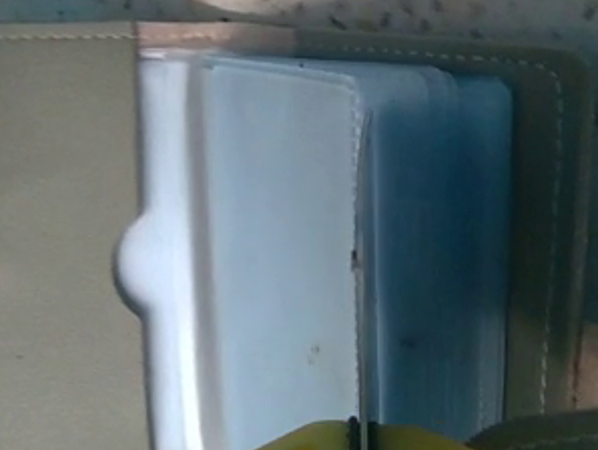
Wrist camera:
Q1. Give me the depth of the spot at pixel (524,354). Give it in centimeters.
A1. 12.8 centimeters

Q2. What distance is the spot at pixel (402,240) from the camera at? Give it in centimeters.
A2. 11.5 centimeters

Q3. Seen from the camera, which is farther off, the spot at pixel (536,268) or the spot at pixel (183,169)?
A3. the spot at pixel (183,169)

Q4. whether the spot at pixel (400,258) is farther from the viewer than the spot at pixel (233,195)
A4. no

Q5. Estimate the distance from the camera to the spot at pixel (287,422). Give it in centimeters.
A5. 15.4 centimeters

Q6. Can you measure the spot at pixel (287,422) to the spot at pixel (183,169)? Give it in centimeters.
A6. 5.2 centimeters

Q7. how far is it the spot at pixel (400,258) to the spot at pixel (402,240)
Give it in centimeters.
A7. 0.3 centimeters

